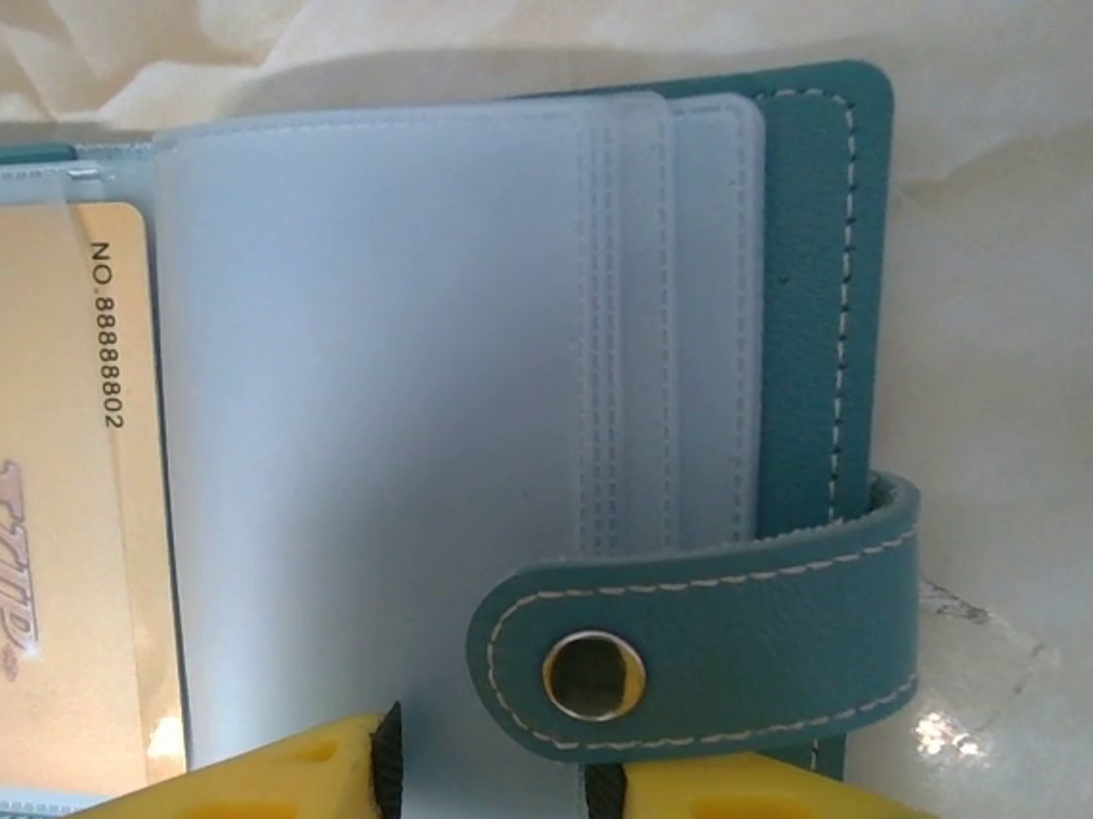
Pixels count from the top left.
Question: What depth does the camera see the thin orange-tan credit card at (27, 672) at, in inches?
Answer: Depth: 4.3 in.

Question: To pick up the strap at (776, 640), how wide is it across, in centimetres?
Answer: 1.9 cm or so.

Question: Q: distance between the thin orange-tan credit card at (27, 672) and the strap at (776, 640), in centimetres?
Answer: Approximately 10.4 cm.

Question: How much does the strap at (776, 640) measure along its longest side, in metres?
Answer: Around 0.042 m, longest side.

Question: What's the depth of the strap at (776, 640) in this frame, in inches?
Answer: Roughly 2.7 in.

